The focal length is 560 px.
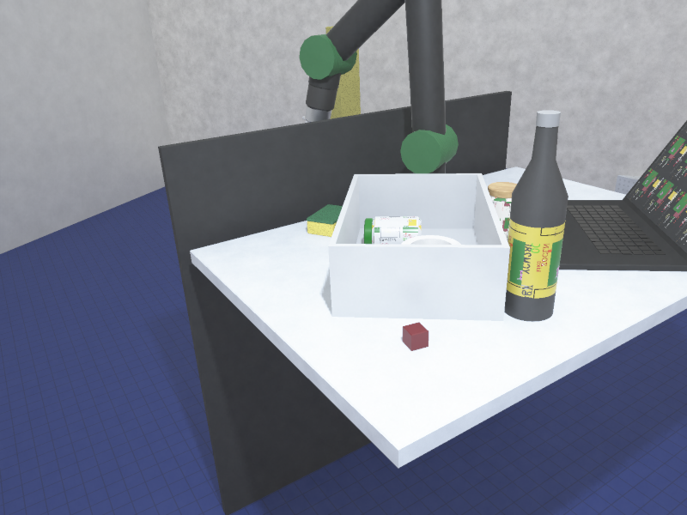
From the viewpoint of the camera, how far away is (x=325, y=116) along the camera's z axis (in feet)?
4.531

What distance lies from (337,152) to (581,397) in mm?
1225

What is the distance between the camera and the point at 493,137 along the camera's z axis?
1579 mm

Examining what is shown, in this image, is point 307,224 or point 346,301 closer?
point 346,301

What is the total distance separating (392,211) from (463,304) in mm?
390

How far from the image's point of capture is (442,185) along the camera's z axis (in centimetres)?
114.1

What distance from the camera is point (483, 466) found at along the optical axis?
5.304 ft

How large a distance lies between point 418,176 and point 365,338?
0.452 meters

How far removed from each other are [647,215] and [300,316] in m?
0.767

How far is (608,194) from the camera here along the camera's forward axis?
53.00 inches

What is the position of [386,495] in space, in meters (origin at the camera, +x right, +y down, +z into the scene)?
(0.117, 0.657, 1.535)

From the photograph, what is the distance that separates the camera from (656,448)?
1653 millimetres

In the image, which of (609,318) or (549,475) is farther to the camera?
(549,475)

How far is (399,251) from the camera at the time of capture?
0.811m

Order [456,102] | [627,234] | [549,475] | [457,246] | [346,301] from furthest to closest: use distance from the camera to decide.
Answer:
[549,475] > [456,102] > [627,234] > [346,301] > [457,246]

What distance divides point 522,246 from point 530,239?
17 millimetres

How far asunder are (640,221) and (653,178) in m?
0.122

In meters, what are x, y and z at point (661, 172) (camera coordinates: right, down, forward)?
(0.672, -0.179, 1.176)

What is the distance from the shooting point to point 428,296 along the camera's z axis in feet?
2.740

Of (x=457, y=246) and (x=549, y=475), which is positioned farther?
(x=549, y=475)

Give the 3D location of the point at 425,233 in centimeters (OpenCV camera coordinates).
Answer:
(17.1, -5.1, 116.1)

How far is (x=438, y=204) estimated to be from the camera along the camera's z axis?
3.803 ft

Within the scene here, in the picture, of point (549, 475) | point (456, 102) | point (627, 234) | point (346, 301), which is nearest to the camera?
point (346, 301)
